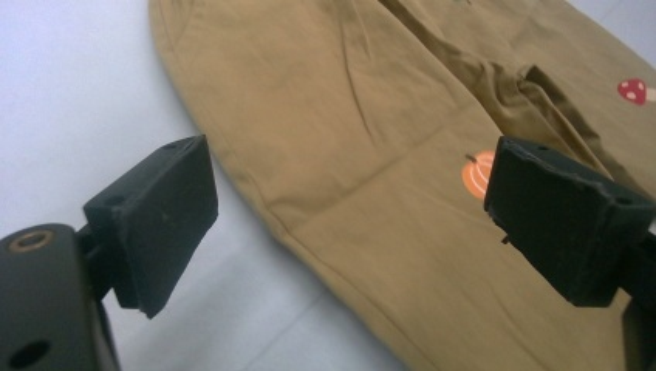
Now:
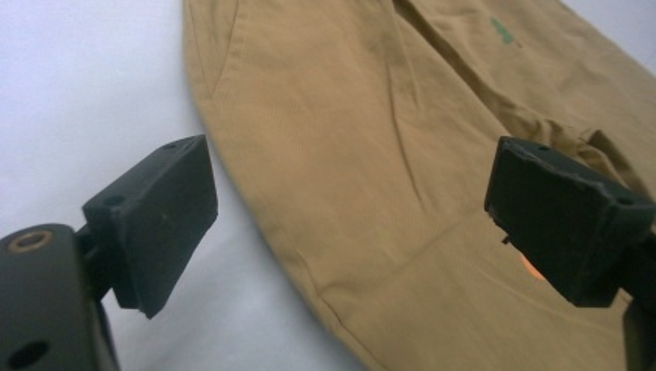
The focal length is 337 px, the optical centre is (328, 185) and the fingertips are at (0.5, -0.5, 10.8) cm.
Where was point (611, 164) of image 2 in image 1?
[548, 96]
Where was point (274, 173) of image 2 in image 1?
[230, 111]
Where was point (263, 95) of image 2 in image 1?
[223, 49]
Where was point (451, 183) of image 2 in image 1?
[398, 119]
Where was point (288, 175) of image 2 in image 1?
[243, 112]
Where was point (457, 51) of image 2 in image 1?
[405, 7]
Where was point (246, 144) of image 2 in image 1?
[205, 88]
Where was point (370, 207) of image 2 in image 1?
[322, 142]
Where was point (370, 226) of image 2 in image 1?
[321, 156]
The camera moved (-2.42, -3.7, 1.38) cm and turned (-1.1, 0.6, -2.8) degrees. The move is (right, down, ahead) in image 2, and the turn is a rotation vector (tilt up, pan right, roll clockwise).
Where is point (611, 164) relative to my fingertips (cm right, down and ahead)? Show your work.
Match in image 1: (548, 96)
Lens distortion: small
Corrected for the turn = (548, 96) rotated by (1.1, -0.6, 2.8) degrees = (548, 100)
Disparity in y = 100 - 164 = -64 px
Pixels from centre = 100 - 185 = -85 px
Depth = (focal length * move down - pixels from centre * move ahead) / disparity = (337 * (-3.7) - (-85) * 1.38) / (-64) = (-1246.9 - (-117.3)) / (-64) = -1129.6 / (-64) = 17.6 cm
Right of the camera: about 15.0 cm
Down from the camera: about -1.1 cm
From the fingertips = (right, down, depth) - fingertips = (15.0, -1.1, 17.6) - (0.5, -0.5, 10.8) = (14.5, -0.6, 6.8) cm
Between the fingers? no
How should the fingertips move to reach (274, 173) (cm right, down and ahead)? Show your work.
Match in image 1: (230, 111)
Lens distortion: small
Corrected for the turn = (230, 111) rotated by (1.1, -0.6, 2.8) degrees = (230, 99)
Disparity in y = 99 - 173 = -74 px
Pixels from centre = 99 - 185 = -86 px
Depth = (focal length * move down - pixels from centre * move ahead) / disparity = (337 * (-3.7) - (-86) * 1.38) / (-74) = (-1246.9 - (-118.68)) / (-74) = -1128.22 / (-74) = 15.2 cm
Right of the camera = (x - centre x) * depth / focal length = (274 - 328) * 15.2 / 337 = -2.4 cm
Down from the camera = (y - centre y) * depth / focal length = (173 - 185) * 15.2 / 337 = -0.5 cm
From the fingertips = (right, down, depth) - fingertips = (-2.4, -0.5, 15.2) - (0.5, -0.5, 10.8) = (-2.9, 0.0, 4.4) cm
Between the fingers? no
